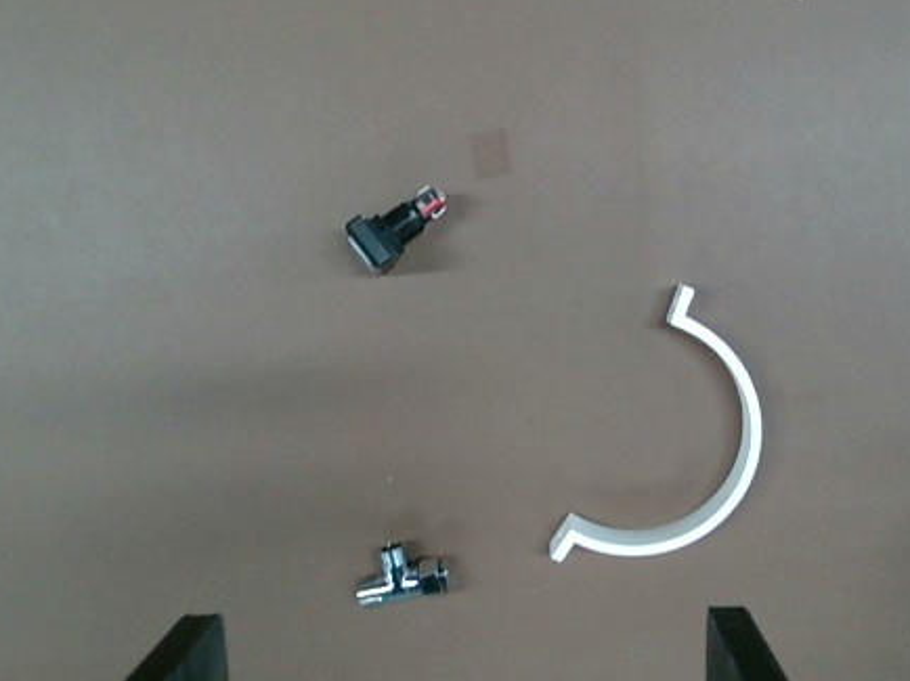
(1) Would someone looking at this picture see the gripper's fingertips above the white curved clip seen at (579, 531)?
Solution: No.
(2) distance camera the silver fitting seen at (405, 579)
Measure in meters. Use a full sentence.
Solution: The silver fitting seen at (405, 579) lies at roughly 0.535m from the camera.
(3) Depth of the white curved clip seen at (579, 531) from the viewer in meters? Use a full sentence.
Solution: Looking through the camera, the white curved clip seen at (579, 531) is about 0.525m away.
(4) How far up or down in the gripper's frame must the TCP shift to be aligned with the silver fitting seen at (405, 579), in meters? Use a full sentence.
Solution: The up/down move of the end effector in its own frame that lines it up with the silver fitting seen at (405, 579) is 0.140m down.
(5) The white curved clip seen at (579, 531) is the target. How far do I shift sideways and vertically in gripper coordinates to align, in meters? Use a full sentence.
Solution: To center the white curved clip seen at (579, 531) on the tool axis, the gripper moves 0.047m right and 0.105m down.
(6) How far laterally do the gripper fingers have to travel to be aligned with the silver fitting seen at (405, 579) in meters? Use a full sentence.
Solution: Measured left/right from the fingertips, the silver fitting seen at (405, 579) sits 0.067m left.
